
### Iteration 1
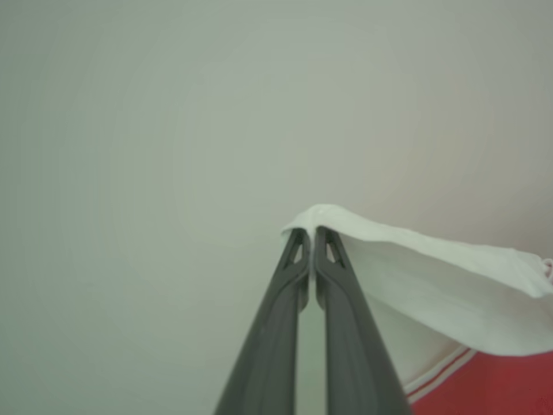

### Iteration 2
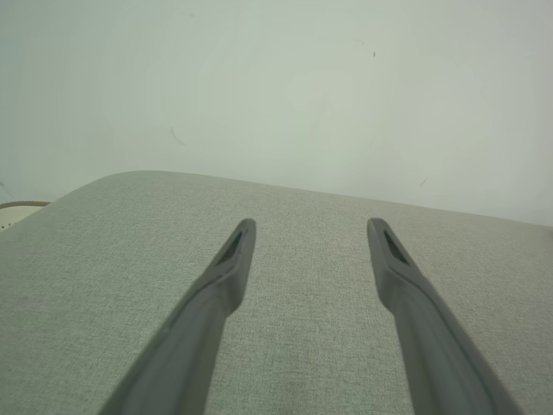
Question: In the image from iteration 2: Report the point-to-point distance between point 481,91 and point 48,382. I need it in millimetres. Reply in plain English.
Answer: The direct distance between point 481,91 and point 48,382 works out to 727 mm.


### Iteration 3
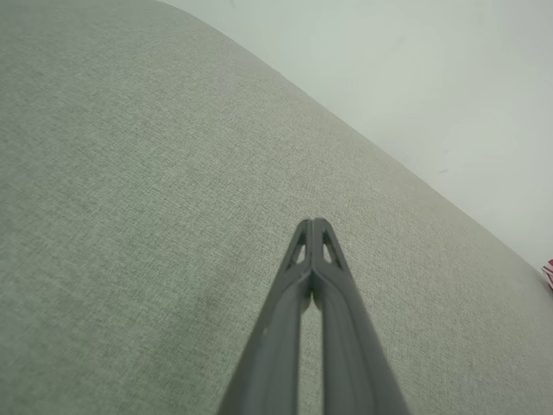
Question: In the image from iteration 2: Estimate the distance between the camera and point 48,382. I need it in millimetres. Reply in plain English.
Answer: Looking through the camera, point 48,382 is about 171 mm away.

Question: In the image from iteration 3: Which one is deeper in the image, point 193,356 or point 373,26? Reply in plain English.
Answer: Of point 373,26 and point 193,356, the more remote from the camera is point 373,26.

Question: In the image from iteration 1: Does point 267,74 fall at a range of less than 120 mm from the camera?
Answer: nope

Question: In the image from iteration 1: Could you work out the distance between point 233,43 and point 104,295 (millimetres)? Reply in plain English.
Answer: Point 233,43 and point 104,295 are 297 mm apart.

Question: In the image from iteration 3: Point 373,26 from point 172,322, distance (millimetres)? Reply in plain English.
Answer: Taking depth into account, point 373,26 and point 172,322 are 558 mm apart.

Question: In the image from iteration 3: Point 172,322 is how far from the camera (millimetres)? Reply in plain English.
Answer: Seen from the camera, point 172,322 lies at a depth of 133 mm.

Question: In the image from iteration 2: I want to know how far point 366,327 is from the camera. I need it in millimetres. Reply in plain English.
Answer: The depth of point 366,327 is 211 mm.

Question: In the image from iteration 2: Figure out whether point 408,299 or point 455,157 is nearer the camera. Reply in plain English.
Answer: Comparing how far point 455,157 and point 408,299 are from the camera, the nearer is point 408,299.

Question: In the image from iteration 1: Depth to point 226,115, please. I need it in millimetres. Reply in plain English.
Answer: The image puts point 226,115 at a depth of 293 mm.

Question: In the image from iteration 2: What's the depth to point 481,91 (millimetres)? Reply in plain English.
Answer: Seen from the camera, point 481,91 lies at a depth of 513 mm.

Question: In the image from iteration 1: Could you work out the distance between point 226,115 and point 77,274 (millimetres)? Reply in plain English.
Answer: Straight-line distance, point 226,115 to point 77,274: 230 mm.

